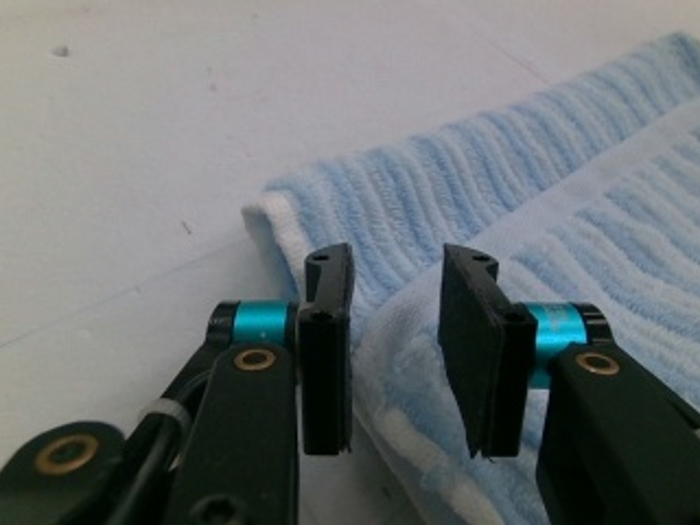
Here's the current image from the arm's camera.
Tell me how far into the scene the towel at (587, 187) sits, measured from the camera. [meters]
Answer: It's about 0.170 m away.
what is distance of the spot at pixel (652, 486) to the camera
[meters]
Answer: It's 0.049 m away.
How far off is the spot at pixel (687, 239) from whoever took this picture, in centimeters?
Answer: Roughly 16.3 cm from the viewpoint.
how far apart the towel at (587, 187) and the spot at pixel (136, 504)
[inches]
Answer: They're about 6.7 in apart.
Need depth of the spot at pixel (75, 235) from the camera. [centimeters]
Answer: The camera is 13.1 cm from the spot at pixel (75, 235).
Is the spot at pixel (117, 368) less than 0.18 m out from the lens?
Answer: yes
